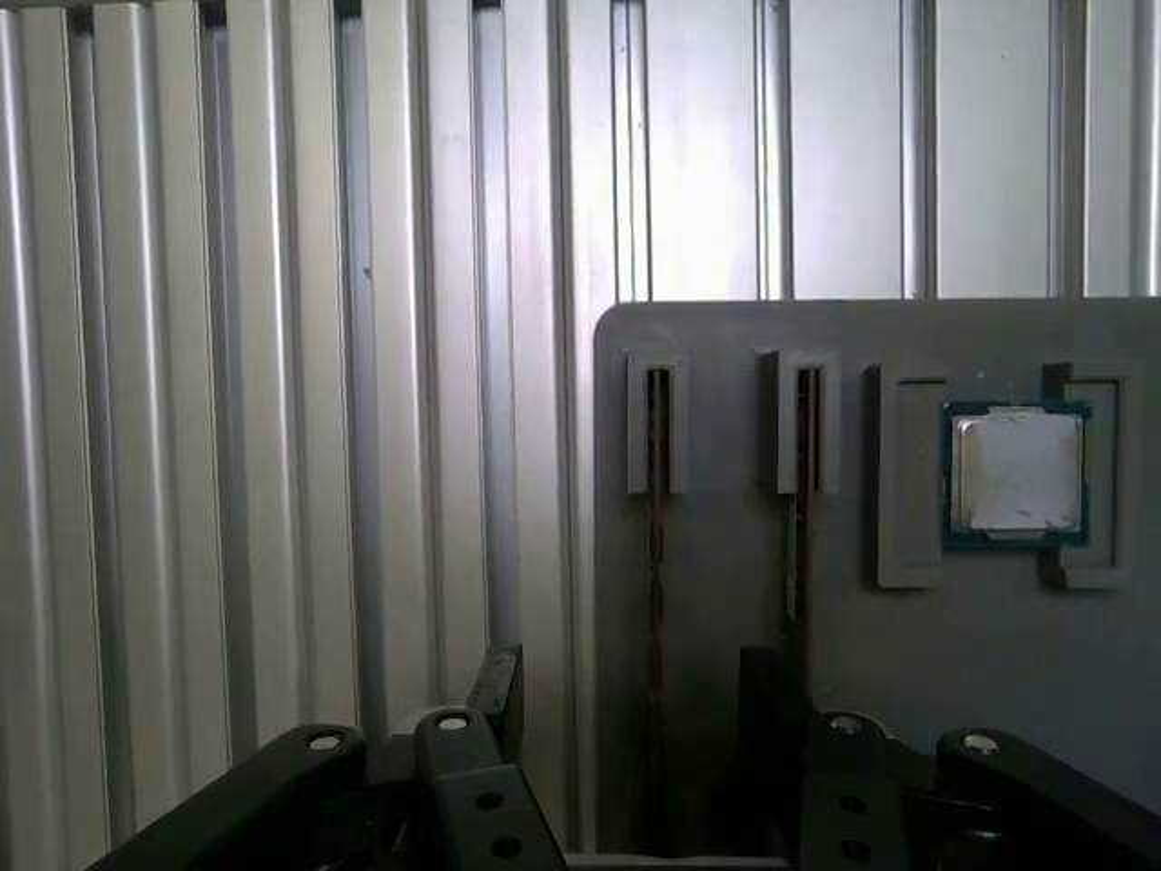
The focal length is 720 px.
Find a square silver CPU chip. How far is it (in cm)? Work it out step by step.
Pixel: (1013, 476)
Opposite edges: (1015, 405), (1015, 545)
Span in the image = 545 - 405 = 140 px
Real span ≈ 3.5 cm
Distance from the camera = focal length × real span / span in the image = 720 × 3.5 / 140 = 18.0 cm
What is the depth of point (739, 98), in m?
0.196
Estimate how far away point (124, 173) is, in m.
0.208
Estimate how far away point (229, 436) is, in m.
0.209
